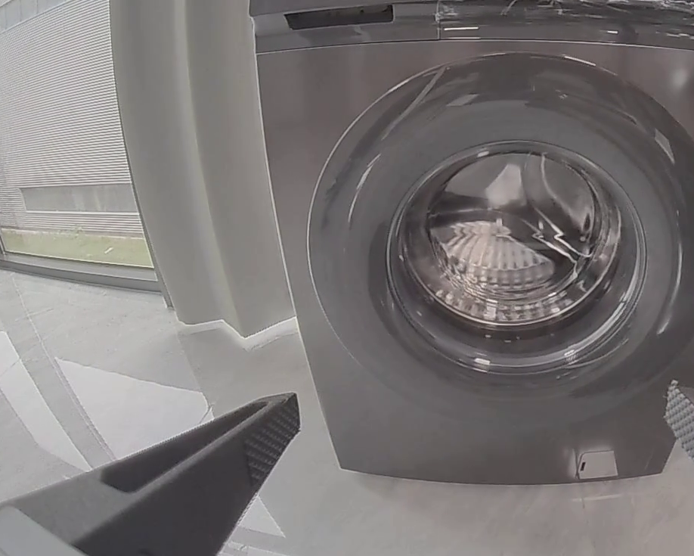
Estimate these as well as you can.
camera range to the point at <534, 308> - 0.504 m.
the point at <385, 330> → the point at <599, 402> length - 0.295 m.
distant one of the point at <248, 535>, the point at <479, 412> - The point at <248, 535>.
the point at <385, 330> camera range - 0.497 m.
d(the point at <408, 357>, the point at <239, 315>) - 0.732 m.
